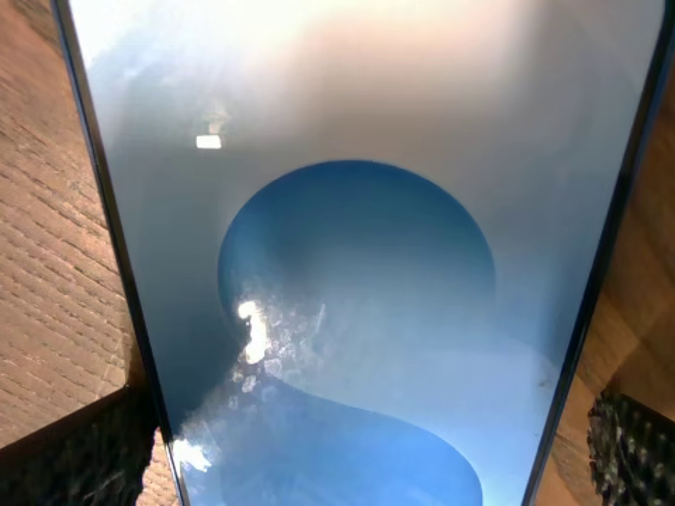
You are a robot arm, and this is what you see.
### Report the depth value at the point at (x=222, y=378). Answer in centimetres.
9.2 cm

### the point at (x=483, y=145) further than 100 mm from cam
no

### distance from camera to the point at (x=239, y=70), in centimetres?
6.5 cm

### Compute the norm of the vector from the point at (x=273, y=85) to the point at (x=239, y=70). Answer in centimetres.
0.5 cm

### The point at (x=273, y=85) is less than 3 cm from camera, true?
no

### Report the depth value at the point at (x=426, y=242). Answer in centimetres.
7.5 cm

